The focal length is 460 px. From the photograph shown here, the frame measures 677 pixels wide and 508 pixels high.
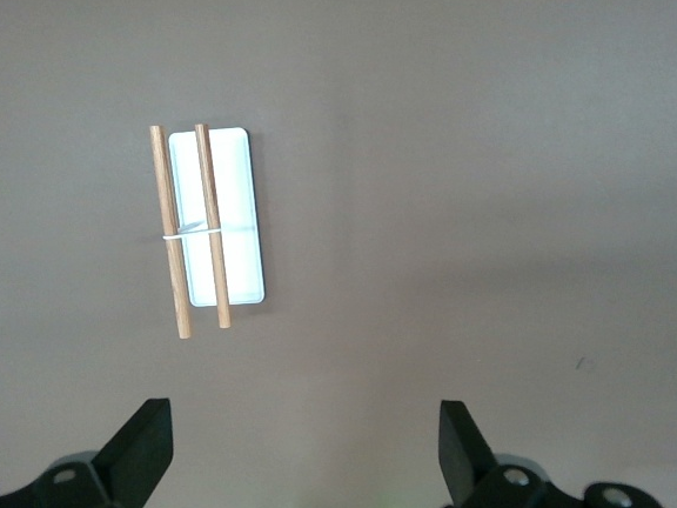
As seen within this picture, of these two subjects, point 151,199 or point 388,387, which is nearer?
point 151,199

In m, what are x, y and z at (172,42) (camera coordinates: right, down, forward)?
(-0.219, -0.278, 0.595)

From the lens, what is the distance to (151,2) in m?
0.59

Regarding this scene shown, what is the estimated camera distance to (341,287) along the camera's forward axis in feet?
2.13

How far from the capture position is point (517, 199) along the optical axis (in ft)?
2.04

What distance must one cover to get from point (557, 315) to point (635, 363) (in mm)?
139

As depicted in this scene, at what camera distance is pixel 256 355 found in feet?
2.19

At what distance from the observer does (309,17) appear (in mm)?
586

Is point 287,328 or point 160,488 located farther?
point 160,488

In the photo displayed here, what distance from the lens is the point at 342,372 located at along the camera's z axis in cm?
67.1

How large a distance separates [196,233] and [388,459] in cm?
45.1

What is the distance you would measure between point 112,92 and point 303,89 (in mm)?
259

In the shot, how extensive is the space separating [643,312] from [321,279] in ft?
1.51

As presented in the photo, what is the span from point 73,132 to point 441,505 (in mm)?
771

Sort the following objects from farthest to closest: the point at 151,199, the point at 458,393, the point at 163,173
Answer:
the point at 458,393 → the point at 151,199 → the point at 163,173

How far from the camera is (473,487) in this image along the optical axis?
0.11m

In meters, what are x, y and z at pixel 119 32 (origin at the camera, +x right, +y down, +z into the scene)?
(-0.289, -0.292, 0.594)

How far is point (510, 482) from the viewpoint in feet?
0.34

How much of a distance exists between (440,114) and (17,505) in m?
0.59

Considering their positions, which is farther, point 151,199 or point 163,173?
point 151,199

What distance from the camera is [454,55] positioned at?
0.59 meters

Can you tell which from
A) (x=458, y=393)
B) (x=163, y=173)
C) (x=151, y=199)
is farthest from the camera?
(x=458, y=393)

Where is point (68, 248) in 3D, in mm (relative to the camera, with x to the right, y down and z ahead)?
(-388, -8, 646)
